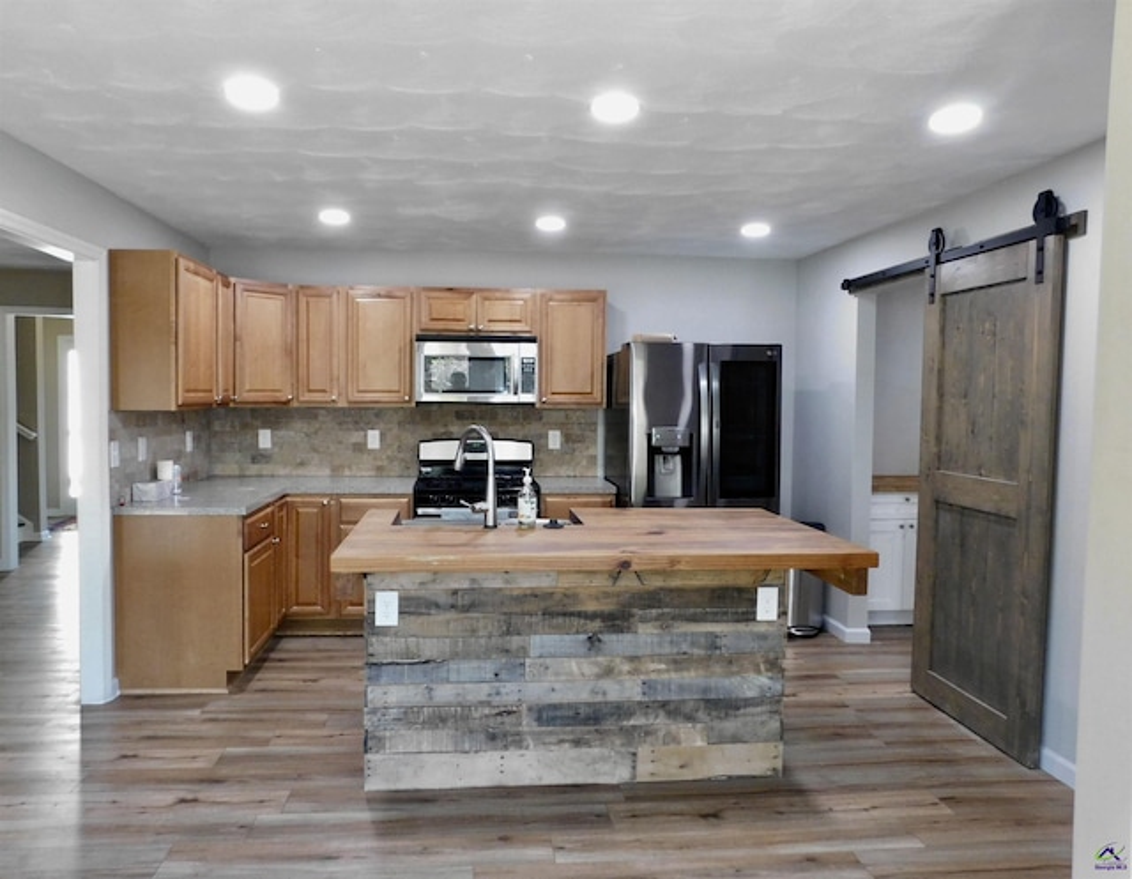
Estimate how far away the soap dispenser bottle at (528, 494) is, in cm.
312.5
